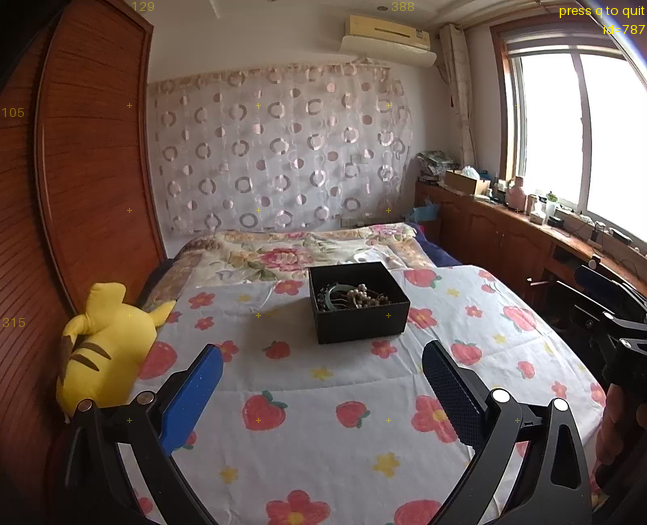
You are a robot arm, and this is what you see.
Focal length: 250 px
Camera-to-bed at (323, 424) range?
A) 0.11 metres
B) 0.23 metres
B
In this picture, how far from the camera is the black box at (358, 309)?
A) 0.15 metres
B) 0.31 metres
B
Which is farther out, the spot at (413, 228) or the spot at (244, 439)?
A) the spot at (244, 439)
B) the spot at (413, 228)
B
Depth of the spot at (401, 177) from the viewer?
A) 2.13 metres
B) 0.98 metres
A
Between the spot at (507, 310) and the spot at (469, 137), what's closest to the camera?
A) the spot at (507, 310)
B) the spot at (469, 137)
A
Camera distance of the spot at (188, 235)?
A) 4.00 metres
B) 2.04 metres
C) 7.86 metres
B
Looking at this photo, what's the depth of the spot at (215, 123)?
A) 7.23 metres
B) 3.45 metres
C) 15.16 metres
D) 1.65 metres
D
